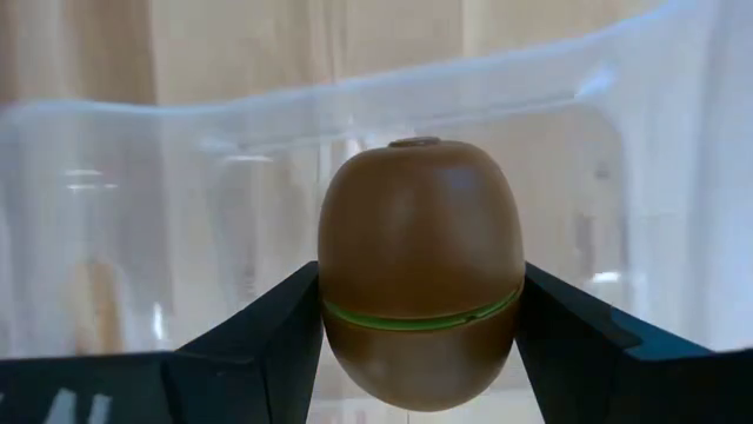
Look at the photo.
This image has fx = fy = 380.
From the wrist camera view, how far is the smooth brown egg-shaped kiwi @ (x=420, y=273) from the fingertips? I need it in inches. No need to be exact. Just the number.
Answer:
1
